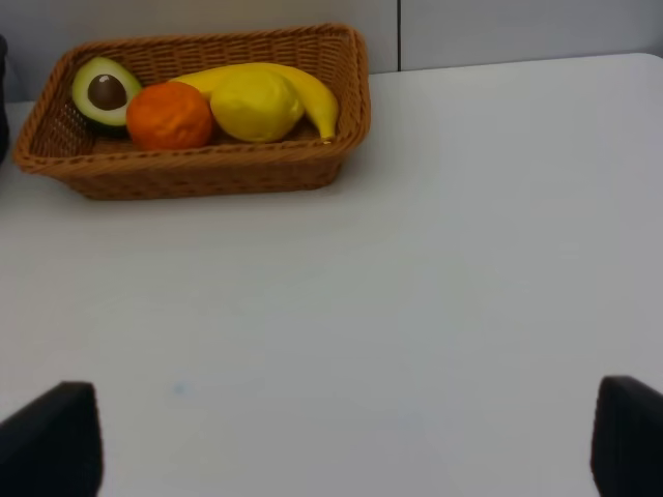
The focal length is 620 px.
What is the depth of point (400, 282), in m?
0.477
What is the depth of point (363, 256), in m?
0.498
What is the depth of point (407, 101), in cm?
63.5
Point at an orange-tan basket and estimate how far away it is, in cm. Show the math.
Pixel: (208, 171)
Edge pixels: (22, 129), (370, 103)
Apparent span = sqrt((370 - 22)^2 + (129 - 103)^2) = 349 px
Real span: about 29.7 cm
Depth = focal length * real span / apparent span = 620 * 29.7 / 349 = 52.8 cm
